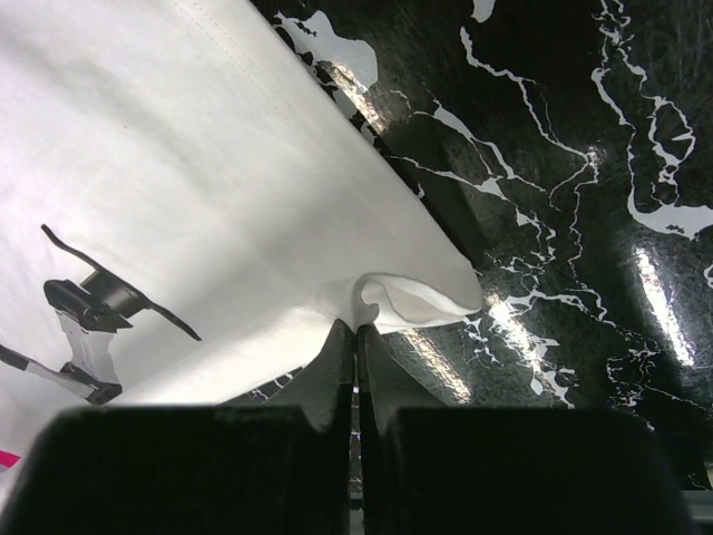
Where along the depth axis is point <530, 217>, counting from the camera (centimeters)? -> about 17.8 cm
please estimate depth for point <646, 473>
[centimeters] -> about 3.1 cm
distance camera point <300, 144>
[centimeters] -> about 17.8 cm
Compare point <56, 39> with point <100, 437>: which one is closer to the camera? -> point <100, 437>
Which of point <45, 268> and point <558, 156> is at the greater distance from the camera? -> point <45, 268>
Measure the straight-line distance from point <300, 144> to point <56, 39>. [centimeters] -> about 10.5 cm
